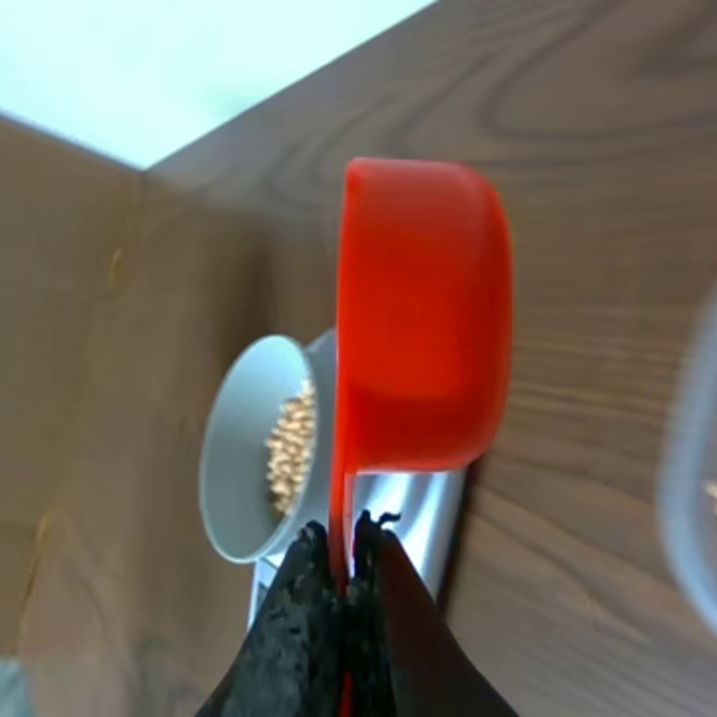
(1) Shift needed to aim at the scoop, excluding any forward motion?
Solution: Jog 1.5 centimeters right and 4.1 centimeters up.
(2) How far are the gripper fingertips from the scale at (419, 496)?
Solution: I'd put it at 22.5 centimeters.
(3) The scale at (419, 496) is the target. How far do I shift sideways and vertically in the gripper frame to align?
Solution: Shift 4.4 centimeters right and 12.1 centimeters down.
